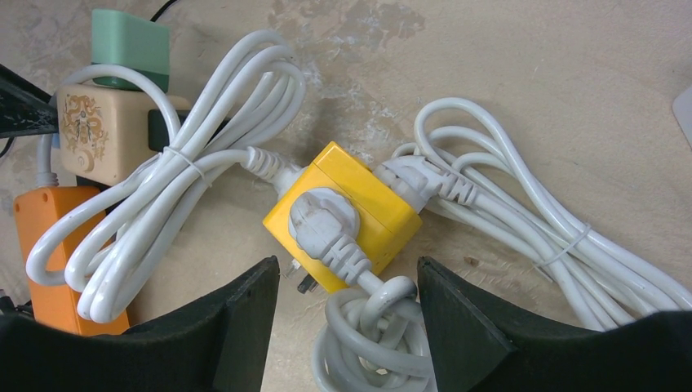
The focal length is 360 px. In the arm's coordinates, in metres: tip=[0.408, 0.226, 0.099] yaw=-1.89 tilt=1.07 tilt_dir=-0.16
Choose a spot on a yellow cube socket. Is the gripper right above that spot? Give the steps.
Yellow cube socket: at (390, 220)
Going straight down, the gripper lands at: (347, 263)
Error right in the image ≈ 0.015 m
Error up in the image ≈ 0.021 m
Image right, in the arm's axes = (cos(yaw), sin(yaw)) = (cos(-1.89), sin(-1.89)) = (-0.314, -0.949)
Image up, in the arm's axes = (-sin(yaw), cos(yaw)) = (0.949, -0.314)
Move = error right × image right + error up × image up = 0.015 × (-0.314, -0.949) + 0.021 × (0.949, -0.314) = (0.015, -0.021) m
Goal = tip + move = (0.408, 0.226) + (0.015, -0.021) = (0.423, 0.205) m
Length of the move = √(0.015² + (-0.021)²) = 0.026 m
Lined up (within 0.02 m)? 0.026 ≥ 0.02, so no
